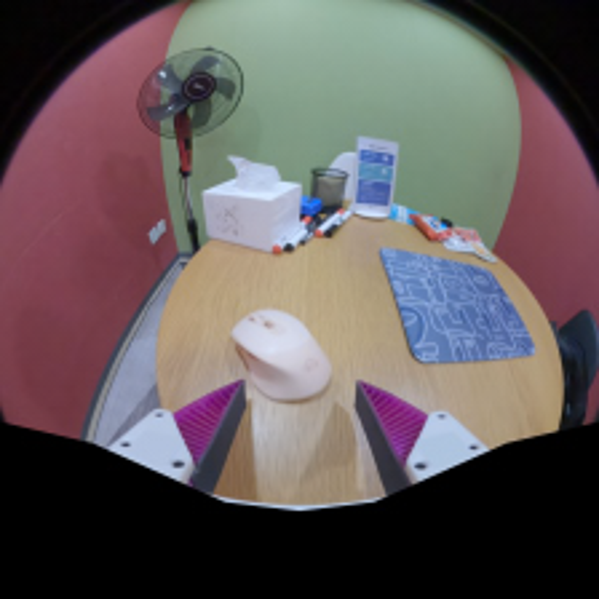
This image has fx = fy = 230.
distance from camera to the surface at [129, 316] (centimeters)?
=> approximately 108 cm
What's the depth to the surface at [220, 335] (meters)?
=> approximately 0.25 m
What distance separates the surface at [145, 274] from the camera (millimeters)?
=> approximately 1212 mm
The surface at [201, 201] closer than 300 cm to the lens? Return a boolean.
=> true
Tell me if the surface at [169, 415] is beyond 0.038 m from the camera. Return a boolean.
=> true
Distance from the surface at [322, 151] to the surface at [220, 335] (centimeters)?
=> approximately 120 cm
